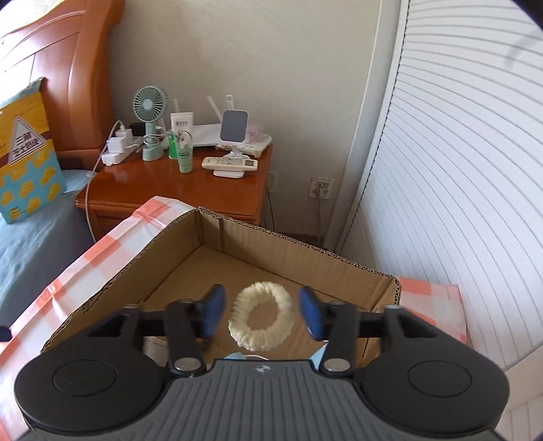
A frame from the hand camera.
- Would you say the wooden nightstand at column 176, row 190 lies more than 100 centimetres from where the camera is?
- no
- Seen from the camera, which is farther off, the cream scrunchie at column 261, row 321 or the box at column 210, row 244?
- the box
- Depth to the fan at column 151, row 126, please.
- 60.0 centimetres
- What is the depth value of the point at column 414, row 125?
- 48.0 centimetres
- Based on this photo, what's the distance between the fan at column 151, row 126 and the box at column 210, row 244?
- 47.6 centimetres
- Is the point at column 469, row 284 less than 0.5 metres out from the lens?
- yes
